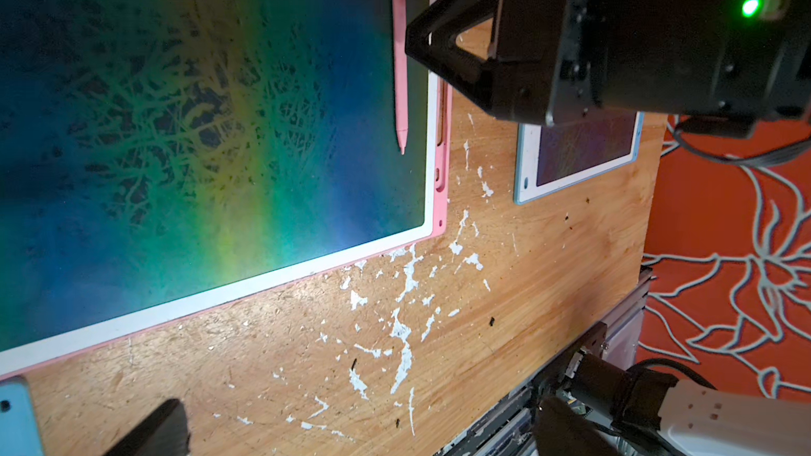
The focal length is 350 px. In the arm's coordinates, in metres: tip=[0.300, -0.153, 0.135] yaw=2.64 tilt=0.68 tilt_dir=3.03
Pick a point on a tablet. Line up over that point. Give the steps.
Tablet: at (128, 154)
Where the gripper would land: (231, 280)
Offset right in the image ≈ -0.038 m
Offset up in the image ≈ 0.063 m
Image right, in the arm's axes = (cos(yaw), sin(yaw)) = (cos(2.64), sin(2.64)) = (-0.877, 0.481)
Image up, in the arm's axes = (-sin(yaw), cos(yaw)) = (-0.481, -0.877)
Move = offset right × image right + offset up × image up = -0.038 × (-0.877, 0.481) + 0.063 × (-0.481, -0.877) = (0.003, -0.074) m
Goal = tip + move = (0.300, -0.153) + (0.003, -0.074) = (0.303, -0.227) m
Length of the move = √(0.003² + (-0.074)²) = 0.074 m
Lined up before moving (within 0.02 m)? 0.074 ≥ 0.02, so no
